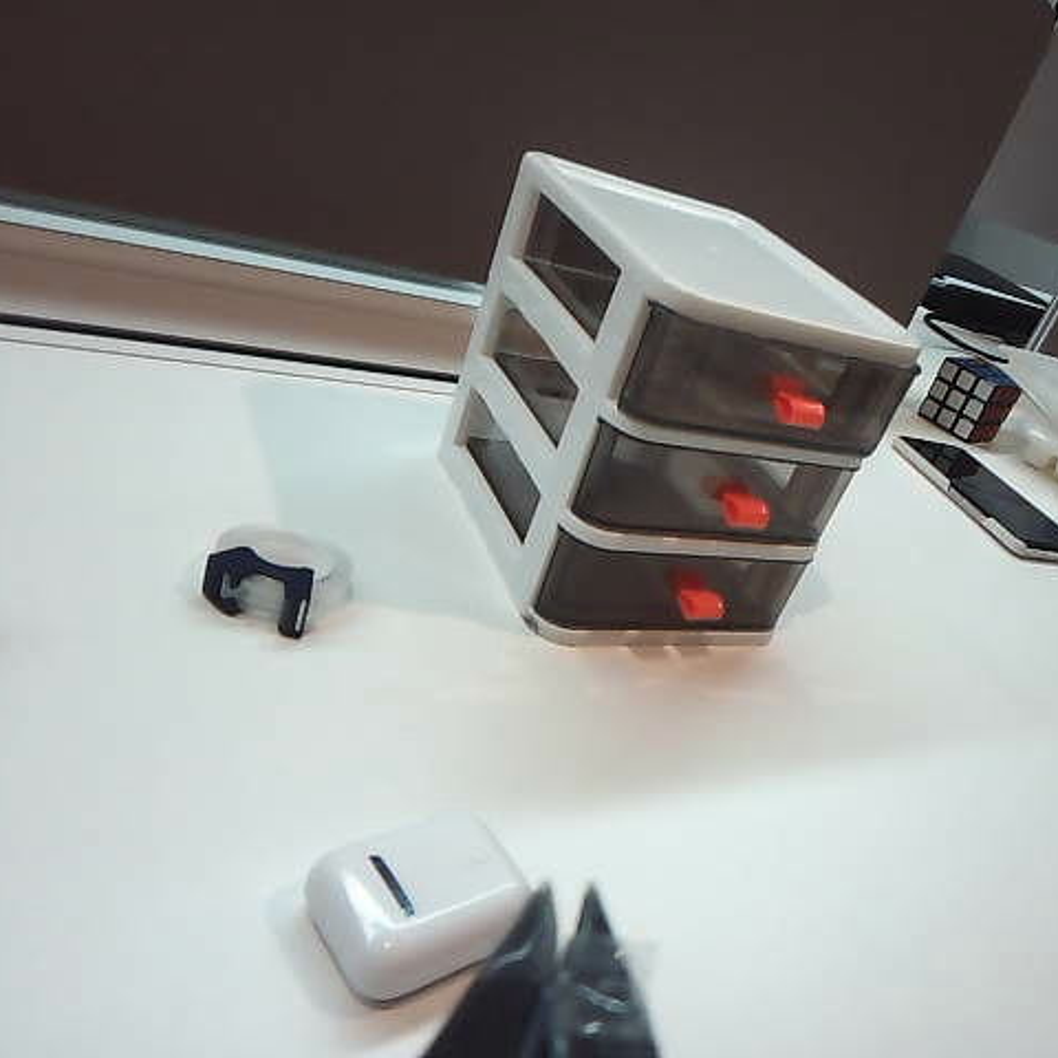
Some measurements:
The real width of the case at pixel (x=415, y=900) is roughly 5.3cm.
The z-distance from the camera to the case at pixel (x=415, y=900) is 25.9cm.
